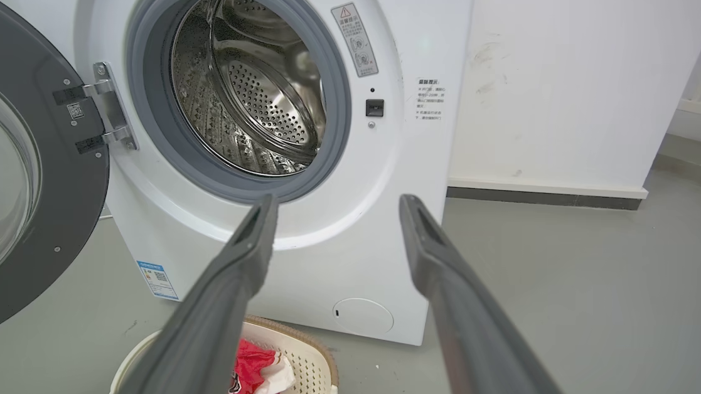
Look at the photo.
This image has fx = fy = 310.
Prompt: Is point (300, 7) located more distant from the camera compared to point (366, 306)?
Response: No.

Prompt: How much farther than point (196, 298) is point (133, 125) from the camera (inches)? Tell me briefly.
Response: Close to 16.1 inches.

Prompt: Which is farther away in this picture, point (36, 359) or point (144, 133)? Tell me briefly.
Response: Point (36, 359) is deeper.

